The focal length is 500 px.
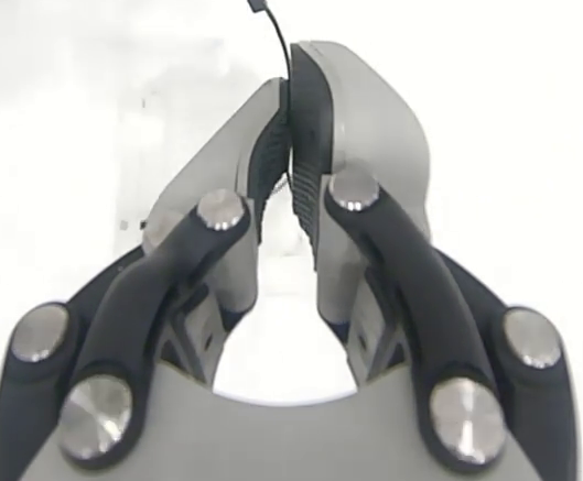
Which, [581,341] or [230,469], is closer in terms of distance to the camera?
[230,469]

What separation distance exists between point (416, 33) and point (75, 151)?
18.9 centimetres

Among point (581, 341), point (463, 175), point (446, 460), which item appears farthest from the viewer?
point (581, 341)

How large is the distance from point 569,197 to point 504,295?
66 mm

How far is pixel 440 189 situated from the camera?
27.7 cm

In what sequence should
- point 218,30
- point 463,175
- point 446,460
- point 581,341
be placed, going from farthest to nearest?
1. point 581,341
2. point 463,175
3. point 218,30
4. point 446,460

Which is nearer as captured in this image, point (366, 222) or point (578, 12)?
point (366, 222)

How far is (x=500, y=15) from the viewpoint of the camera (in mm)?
248

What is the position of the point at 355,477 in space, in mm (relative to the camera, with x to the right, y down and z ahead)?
(7, 24, 66)

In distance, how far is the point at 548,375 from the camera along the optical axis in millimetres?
75

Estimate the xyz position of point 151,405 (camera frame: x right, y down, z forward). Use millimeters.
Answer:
(-17, 18, 71)

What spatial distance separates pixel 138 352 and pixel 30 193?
212 millimetres

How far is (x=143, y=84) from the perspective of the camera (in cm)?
23.9

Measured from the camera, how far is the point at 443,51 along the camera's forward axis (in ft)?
0.824

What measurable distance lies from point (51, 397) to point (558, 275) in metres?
0.289

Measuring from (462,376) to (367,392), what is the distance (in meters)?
0.012

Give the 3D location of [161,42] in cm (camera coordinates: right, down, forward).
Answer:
(-6.7, -10.0, 23.3)

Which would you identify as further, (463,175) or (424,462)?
(463,175)

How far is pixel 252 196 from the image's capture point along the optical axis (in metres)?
0.099

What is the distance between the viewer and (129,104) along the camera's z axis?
0.794 feet

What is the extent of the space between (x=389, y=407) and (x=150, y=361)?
0.103ft

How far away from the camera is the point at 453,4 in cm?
24.3

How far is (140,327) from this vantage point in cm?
7.6
